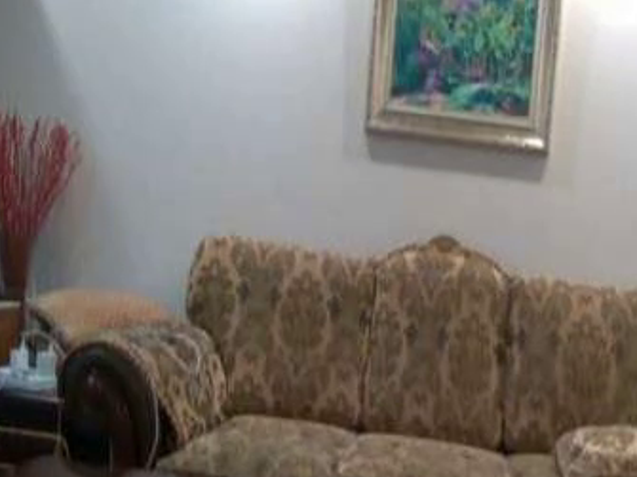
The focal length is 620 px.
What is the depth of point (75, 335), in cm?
217.4
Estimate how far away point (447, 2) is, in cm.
266.7
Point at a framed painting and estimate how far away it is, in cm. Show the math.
Position in the image: (468, 4)
Endpoints: (373, 31), (557, 47)
Span in pixels = sqrt((557 - 373)^2 + (47 - 31)^2) = 185 px
Actual span ≈ 79.3 cm
Distance from the camera = focal length * actual span / span in pixels = 620 * 79.3 / 185 = 265.8 cm
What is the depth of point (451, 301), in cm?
243.8
